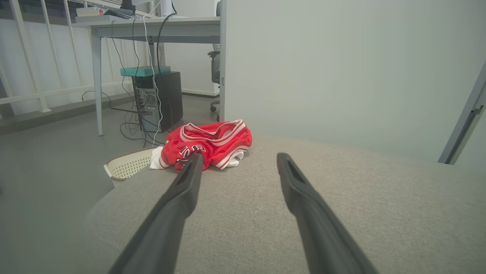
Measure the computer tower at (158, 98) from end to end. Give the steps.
True size ≈ 44.2 cm
Opposite edges: (156, 75), (163, 131)
Size in pixels = sqrt((163 - 156)^2 + (131 - 75)^2) = 56 px
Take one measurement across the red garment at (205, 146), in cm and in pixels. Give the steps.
True size ≈ 19.2 cm
Opposite edges: (162, 149), (251, 143)
Size in pixels = sqrt((251 - 162)^2 + (149 - 143)^2) = 89 px
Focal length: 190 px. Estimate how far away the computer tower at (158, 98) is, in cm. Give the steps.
Distance from the camera = focal length * true size / size in pixels = 190 * 44.2 / 56 = 150.0 cm
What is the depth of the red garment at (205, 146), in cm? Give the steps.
Distance from the camera = focal length * true size / size in pixels = 190 * 19.2 / 89 = 41.0 cm
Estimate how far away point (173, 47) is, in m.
2.589
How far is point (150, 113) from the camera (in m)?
1.440
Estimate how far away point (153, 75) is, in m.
1.302
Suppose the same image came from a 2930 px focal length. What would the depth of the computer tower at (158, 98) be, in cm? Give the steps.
Distance from the camera = focal length * true size / size in pixels = 2930 * 44.2 / 56 = 2312.6 cm
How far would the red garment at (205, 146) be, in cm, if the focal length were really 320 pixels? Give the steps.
Distance from the camera = focal length * true size / size in pixels = 320 * 19.2 / 89 = 69.0 cm
